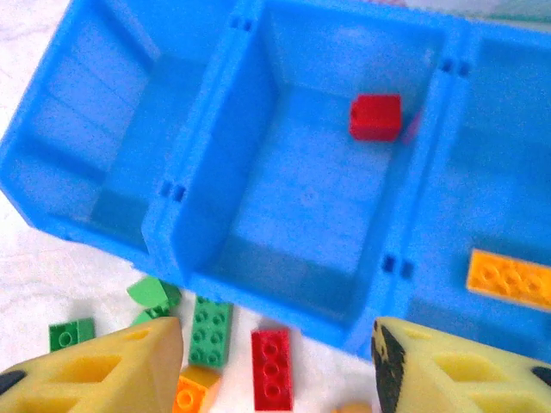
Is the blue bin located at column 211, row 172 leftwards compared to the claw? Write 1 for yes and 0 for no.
1
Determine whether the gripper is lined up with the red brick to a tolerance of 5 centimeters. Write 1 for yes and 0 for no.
0
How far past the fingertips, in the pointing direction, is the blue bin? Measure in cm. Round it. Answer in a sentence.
To be level with the blue bin, the gripper must still advance 17 centimeters.
